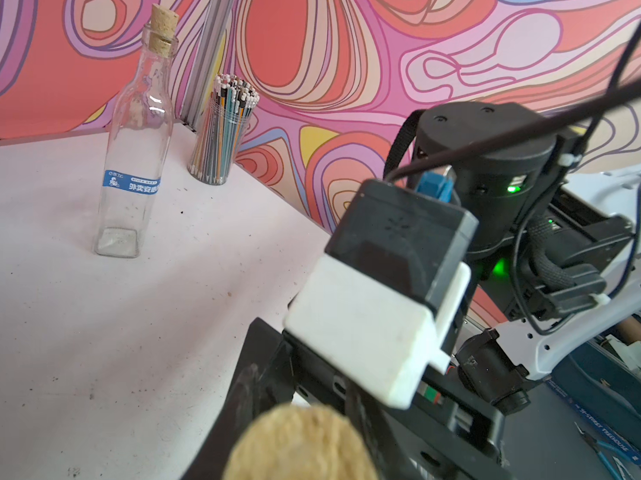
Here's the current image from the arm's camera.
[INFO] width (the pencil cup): 7.8 cm
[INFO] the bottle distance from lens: 28.5 cm
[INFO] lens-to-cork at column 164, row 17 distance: 25.6 cm
